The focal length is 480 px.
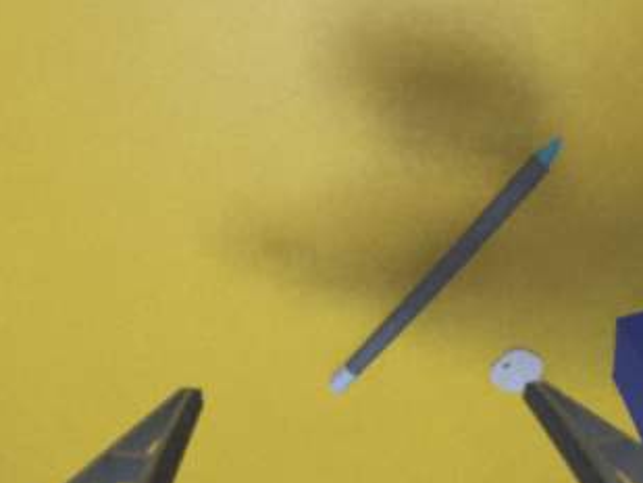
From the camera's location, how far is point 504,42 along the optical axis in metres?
0.149

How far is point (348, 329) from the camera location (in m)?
0.209

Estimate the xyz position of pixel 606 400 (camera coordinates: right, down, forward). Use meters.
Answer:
(0.153, 0.079, 0.212)

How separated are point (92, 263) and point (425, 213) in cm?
15.2

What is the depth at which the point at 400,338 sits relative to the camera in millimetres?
208

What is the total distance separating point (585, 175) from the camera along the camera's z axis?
0.542 feet

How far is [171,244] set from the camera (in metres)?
0.199

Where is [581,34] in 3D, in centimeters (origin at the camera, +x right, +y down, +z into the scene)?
(9.1, -7.7, 14.3)

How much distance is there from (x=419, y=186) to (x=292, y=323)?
0.275 feet

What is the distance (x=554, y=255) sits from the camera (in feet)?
0.595

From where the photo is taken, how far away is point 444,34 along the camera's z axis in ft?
0.495

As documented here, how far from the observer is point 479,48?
151 mm

